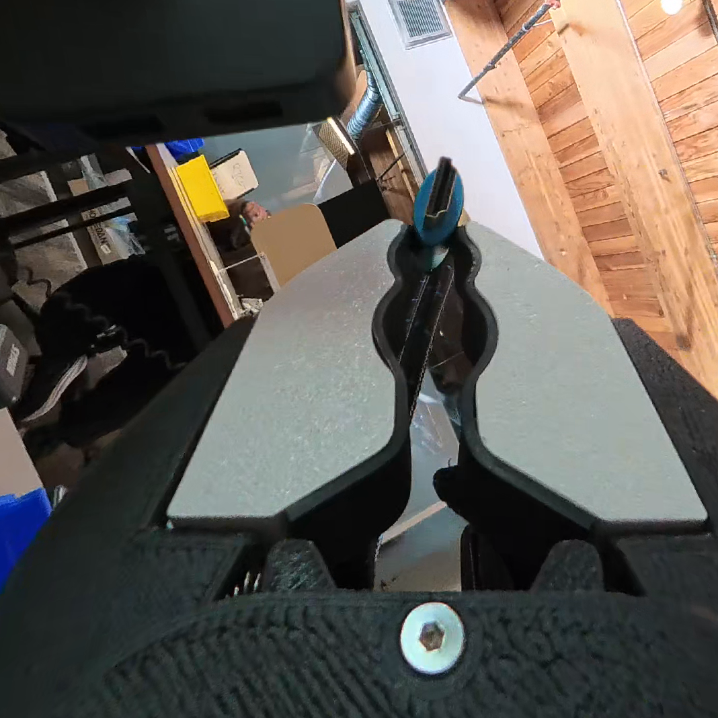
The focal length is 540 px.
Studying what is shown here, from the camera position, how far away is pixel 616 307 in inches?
162.58

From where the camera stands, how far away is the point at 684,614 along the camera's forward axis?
0.05 meters

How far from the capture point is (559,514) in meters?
0.07

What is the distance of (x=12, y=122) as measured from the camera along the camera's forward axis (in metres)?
0.09

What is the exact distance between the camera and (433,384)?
4203 mm

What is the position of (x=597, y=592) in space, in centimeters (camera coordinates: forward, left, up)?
(5.7, -2.5, -2.3)

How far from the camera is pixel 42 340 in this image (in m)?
2.18

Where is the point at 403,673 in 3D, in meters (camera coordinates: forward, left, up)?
(0.054, -0.005, -0.027)

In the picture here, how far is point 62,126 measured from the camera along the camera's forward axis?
0.09m

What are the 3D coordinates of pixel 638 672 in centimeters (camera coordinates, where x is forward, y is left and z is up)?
(5.0, -2.5, -2.7)

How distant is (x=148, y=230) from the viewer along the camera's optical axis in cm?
168.2

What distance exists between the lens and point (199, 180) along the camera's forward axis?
1958 mm
